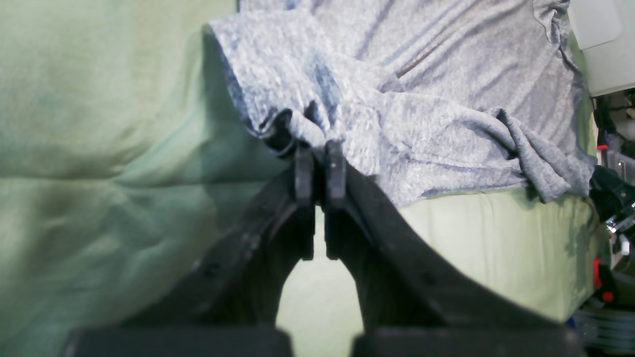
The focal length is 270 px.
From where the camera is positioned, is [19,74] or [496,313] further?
[19,74]

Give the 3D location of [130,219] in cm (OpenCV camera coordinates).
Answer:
(-8.2, 1.7, 11.5)

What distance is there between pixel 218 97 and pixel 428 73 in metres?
0.17

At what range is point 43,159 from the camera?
0.10 meters

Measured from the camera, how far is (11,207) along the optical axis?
9.7 centimetres

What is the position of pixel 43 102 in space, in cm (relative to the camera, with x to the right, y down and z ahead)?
(-10.9, -3.1, 10.3)

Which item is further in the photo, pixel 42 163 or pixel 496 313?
pixel 42 163

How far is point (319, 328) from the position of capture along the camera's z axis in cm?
16.2

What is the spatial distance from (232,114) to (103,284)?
3.68 inches

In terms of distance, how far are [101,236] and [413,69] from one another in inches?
8.84

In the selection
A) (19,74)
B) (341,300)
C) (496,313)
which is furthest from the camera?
(341,300)

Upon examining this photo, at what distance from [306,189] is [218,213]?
6.6 centimetres

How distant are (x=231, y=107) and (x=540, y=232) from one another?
41.7 cm

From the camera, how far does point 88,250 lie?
10.7 centimetres

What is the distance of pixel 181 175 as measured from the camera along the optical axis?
126 mm

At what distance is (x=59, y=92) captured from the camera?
10.6 centimetres

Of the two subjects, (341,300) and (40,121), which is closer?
(40,121)

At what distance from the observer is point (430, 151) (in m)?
0.22

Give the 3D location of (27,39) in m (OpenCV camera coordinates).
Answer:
(-0.115, -0.055, 0.101)

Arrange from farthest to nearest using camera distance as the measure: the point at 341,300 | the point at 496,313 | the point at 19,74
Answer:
the point at 341,300 > the point at 19,74 > the point at 496,313

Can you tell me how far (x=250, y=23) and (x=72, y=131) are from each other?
89 mm

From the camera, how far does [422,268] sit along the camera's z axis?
60 millimetres

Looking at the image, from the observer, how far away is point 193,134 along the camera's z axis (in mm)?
130
